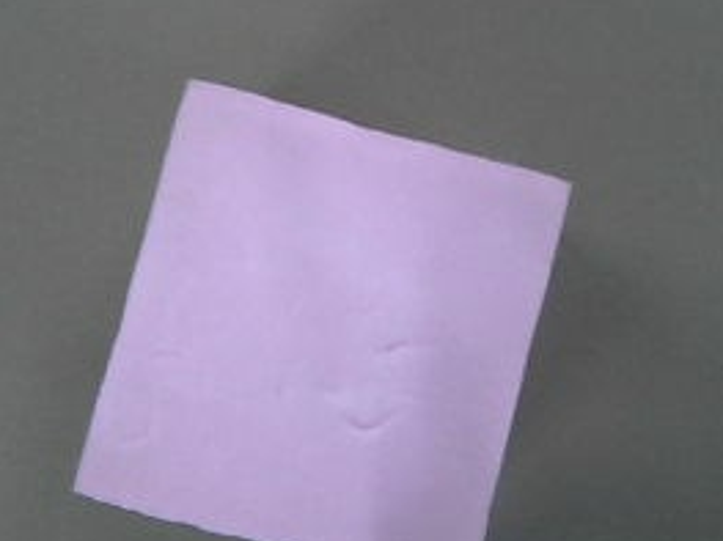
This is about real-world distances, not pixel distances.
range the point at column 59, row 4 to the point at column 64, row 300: 2.1 in
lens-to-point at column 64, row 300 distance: 9.3 in
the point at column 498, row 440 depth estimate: 7.0 in
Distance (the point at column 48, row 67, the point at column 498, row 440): 4.5 in
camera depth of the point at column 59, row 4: 9.2 in
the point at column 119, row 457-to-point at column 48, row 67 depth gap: 2.3 in
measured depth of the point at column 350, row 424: 7.0 in
